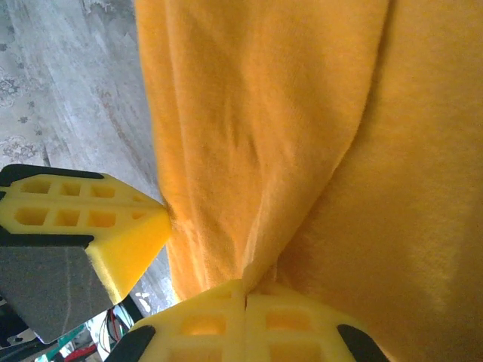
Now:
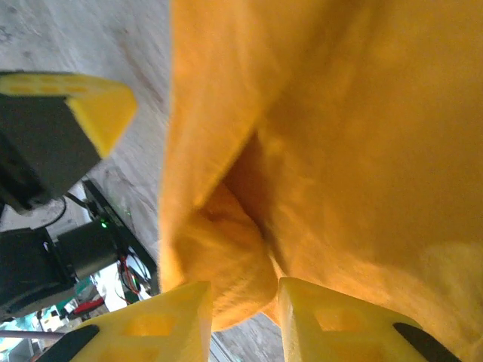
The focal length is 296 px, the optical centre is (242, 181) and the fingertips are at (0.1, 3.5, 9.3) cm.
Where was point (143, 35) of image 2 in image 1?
[122, 98]
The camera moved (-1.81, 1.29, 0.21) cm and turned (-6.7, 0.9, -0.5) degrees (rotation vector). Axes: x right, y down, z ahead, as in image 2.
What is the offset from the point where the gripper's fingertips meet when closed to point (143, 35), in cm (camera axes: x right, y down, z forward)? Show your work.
Match in image 1: (122, 98)
Lens distortion: small
Corrected for the turn = (122, 98) rotated by (6.7, -0.9, 0.5) degrees = (112, 57)
Parallax in x = 112 − 143 = -31 px
Pixels from centre = 112 − 242 = -130 px
Depth = (focal length × move right − pixels from centre × move ahead) ÷ parallax = (296 × (-1.81) − (-130) × 0.21) ÷ (-31) = (-535.76 − (-27.3)) ÷ (-31) = -508.46 ÷ (-31) = 16.4 cm
Right of the camera ≈ -5.6 cm
Down from the camera ≈ -8.2 cm
Offset = (right, down, depth) − fingertips = (-5.6, -8.2, 16.4) − (0.1, 3.5, 9.3) = (-5.7, -11.7, 7.1) cm
Between the fingers? no
